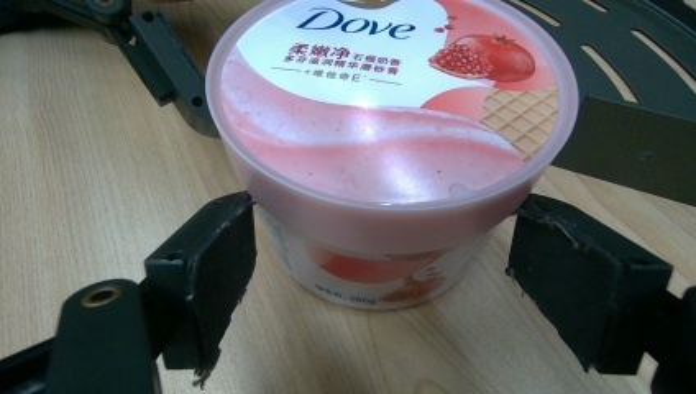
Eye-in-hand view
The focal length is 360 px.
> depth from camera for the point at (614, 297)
6.2 centimetres.
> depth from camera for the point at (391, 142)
6.9 centimetres.
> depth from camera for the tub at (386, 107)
7.4 centimetres.
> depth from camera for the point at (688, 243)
14.4 centimetres.
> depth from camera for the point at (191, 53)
20.4 centimetres.
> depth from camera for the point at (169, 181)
15.7 centimetres.
